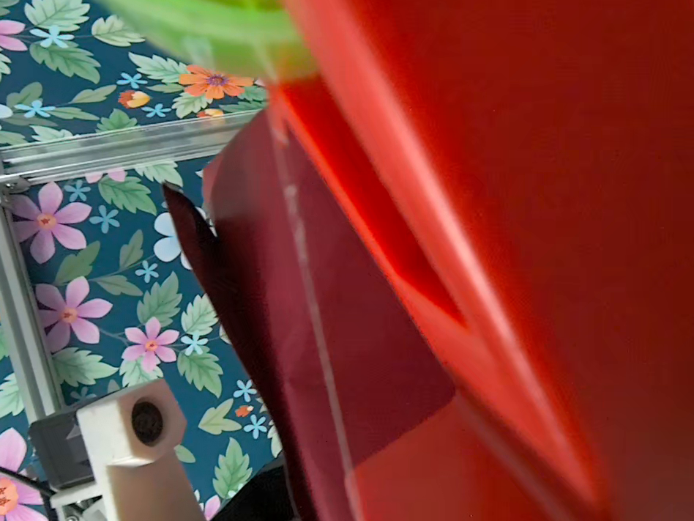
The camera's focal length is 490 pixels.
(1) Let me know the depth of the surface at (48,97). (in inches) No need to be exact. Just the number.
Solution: 28
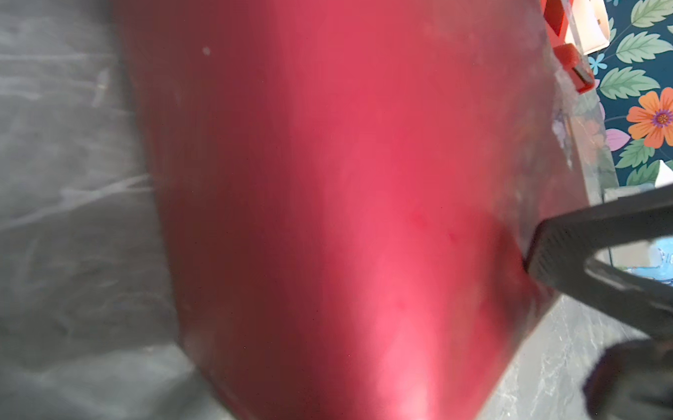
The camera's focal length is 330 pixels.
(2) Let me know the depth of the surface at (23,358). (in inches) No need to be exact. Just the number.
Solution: 3
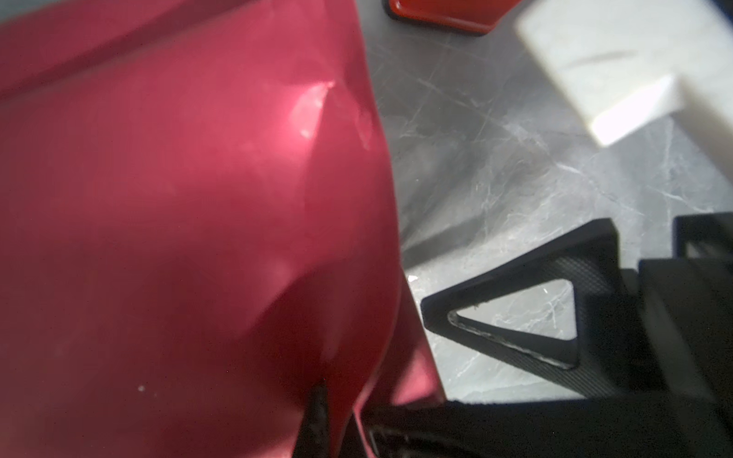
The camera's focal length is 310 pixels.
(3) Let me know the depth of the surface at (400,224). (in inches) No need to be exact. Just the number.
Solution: 7
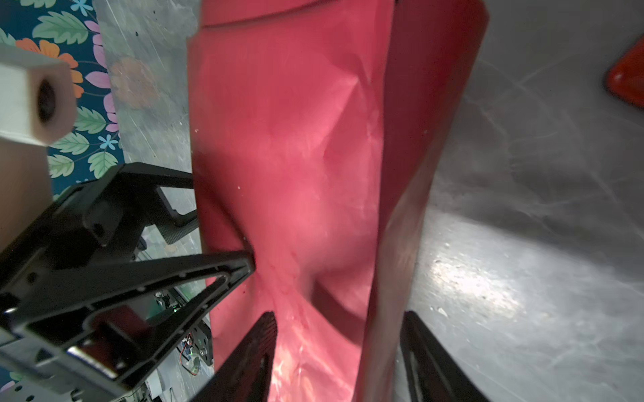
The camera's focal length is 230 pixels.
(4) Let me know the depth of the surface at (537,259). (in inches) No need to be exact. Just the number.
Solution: 4
